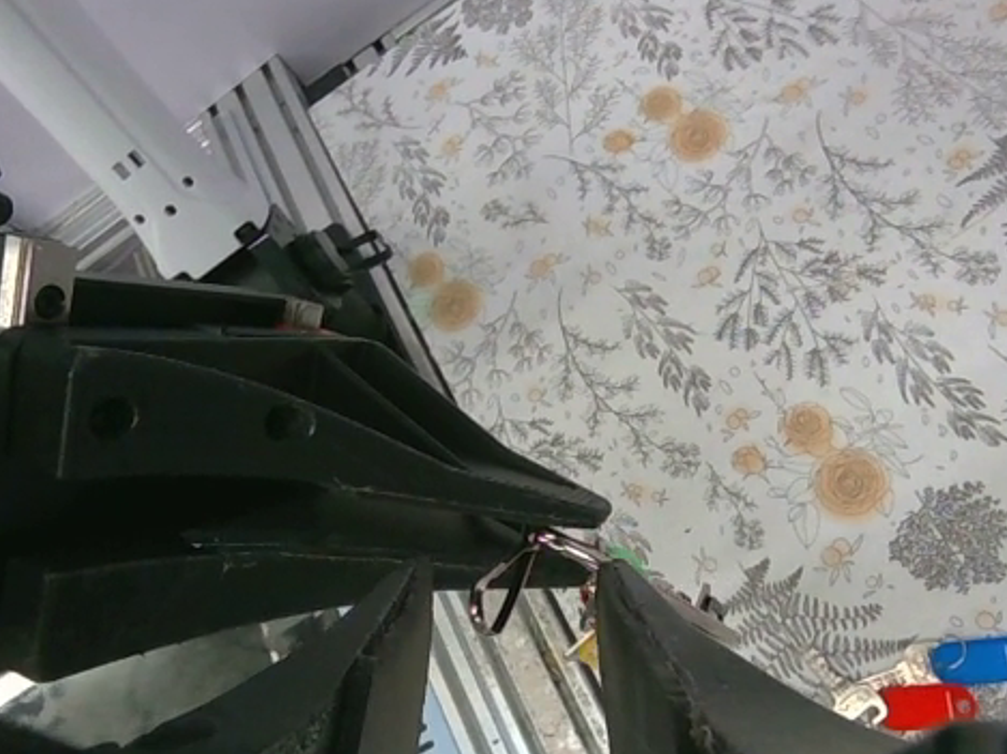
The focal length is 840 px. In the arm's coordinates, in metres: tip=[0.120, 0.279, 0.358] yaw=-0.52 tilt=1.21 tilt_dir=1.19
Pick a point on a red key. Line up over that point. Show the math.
Red key: at (920, 707)
Spot straight below the gripper: (742, 683)
Offset right in the image ≈ 0.088 m
Offset up in the image ≈ -0.015 m
Image right, in the arm's axes = (cos(yaw), sin(yaw)) = (cos(-0.52), sin(-0.52)) = (0.868, -0.497)
Image up, in the arm's axes = (-sin(yaw), cos(yaw)) = (0.497, 0.868)
Move = offset right × image right + offset up × image up = 0.088 × (0.868, -0.497) + (-0.015) × (0.497, 0.868) = (0.069, -0.057) m
Goal = tip + move = (0.120, 0.279) + (0.069, -0.057) = (0.189, 0.222) m
Length of the move = √(0.069² + (-0.057)²) = 0.089 m
Lined up already (within 0.02 m)? 0.089 ≥ 0.02, so no
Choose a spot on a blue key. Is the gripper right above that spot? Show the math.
Blue key: at (975, 660)
Spot straight below the gripper: (742, 683)
Offset right in the image ≈ 0.118 m
Offset up in the image ≈ 0.008 m
Image right, in the arm's axes = (cos(yaw), sin(yaw)) = (cos(-0.52), sin(-0.52)) = (0.868, -0.497)
Image up, in the arm's axes = (-sin(yaw), cos(yaw)) = (0.497, 0.868)
Move = offset right × image right + offset up × image up = 0.118 × (0.868, -0.497) + 0.008 × (0.497, 0.868) = (0.106, -0.052) m
Goal = tip + move = (0.120, 0.279) + (0.106, -0.052) = (0.226, 0.227) m
Length of the move = √(0.106² + (-0.052)²) = 0.118 m
Lined up (within 0.02 m)? 0.118 ≥ 0.02, so no
